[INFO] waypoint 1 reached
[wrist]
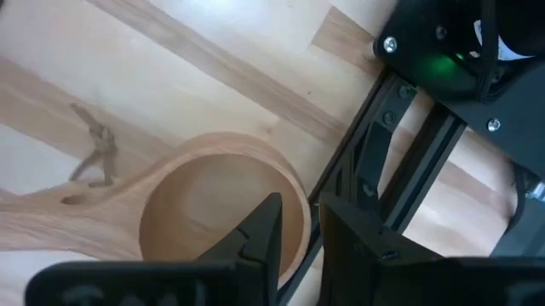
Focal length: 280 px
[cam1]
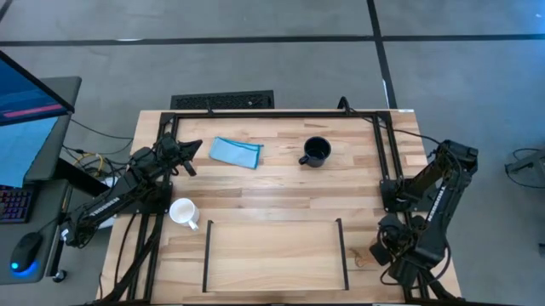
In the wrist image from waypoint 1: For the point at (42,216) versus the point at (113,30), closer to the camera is the point at (42,216).
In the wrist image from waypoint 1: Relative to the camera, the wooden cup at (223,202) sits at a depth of 195 mm.
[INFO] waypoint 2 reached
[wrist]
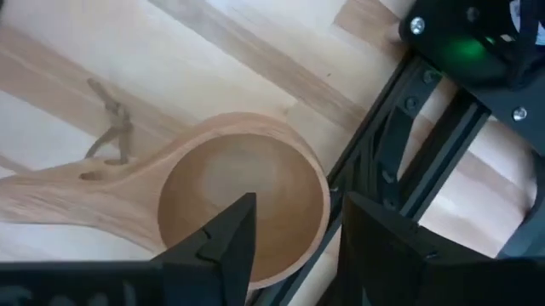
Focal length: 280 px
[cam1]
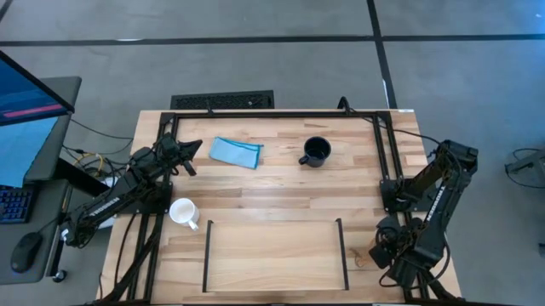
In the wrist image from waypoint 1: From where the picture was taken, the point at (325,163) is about 212 mm away.
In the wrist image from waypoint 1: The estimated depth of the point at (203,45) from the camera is 181 mm.
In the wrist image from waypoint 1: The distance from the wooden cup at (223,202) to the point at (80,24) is 143 mm.
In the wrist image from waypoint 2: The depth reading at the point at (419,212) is 204 mm.
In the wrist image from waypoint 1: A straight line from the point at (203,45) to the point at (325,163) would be 121 mm long.
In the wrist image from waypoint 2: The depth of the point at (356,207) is 92 mm.
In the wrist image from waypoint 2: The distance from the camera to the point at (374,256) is 80 mm.
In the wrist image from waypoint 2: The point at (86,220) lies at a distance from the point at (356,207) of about 115 mm.
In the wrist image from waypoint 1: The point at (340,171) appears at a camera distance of 192 mm.
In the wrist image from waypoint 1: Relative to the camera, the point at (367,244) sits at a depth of 65 mm.
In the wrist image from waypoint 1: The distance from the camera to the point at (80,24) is 166 mm.
